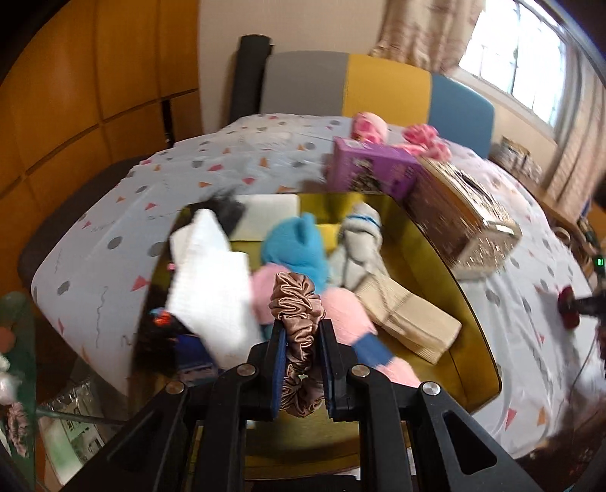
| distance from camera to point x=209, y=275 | 0.166 metres |
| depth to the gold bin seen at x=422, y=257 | 0.242 metres |
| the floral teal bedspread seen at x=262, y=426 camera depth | can't see any floral teal bedspread |
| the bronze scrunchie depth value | 0.111 metres |
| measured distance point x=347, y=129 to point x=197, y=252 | 0.692 metres |
